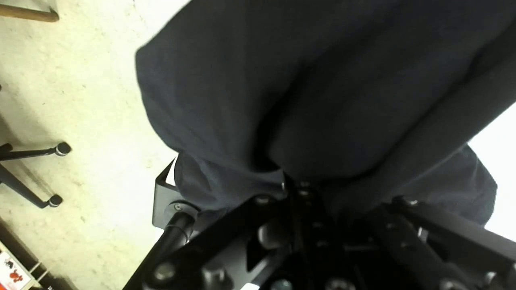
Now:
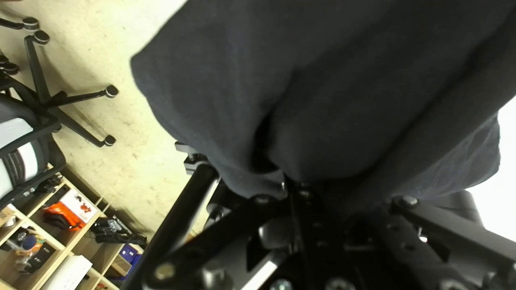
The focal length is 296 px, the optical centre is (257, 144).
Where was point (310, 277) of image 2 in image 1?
on the gripper
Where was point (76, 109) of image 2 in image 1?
[21, 163]
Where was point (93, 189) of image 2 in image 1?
[30, 253]
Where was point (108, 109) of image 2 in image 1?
[58, 166]
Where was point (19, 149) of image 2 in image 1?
out of view
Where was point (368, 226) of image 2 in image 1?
on the gripper
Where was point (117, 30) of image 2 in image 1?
[76, 87]
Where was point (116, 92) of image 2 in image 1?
[68, 149]
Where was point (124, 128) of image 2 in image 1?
[74, 188]
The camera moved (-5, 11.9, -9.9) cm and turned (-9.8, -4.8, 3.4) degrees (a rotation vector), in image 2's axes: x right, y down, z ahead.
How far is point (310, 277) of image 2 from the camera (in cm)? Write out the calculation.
Same point in image 1: it moves with the camera, so can't triangulate
Depth ≈ 7.8 cm
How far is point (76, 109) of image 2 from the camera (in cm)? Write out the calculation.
Same point in image 1: (21, 163)
Lens distortion: small
With the camera's turn undone = (21, 163) rotated by (9.8, 4.8, -3.4) degrees = (59, 125)
Disparity in x = 59 - 76 = -17 px
Pixels from centre = 59 - 257 = -198 px
Depth = (focal length × move right - pixels from centre × move ahead) / disparity = (296 × (-5) - (-198) × (-9.9)) / (-17) = (-1480 - 1960.2) / (-17) = -3440.2 / (-17) = 202.4 cm
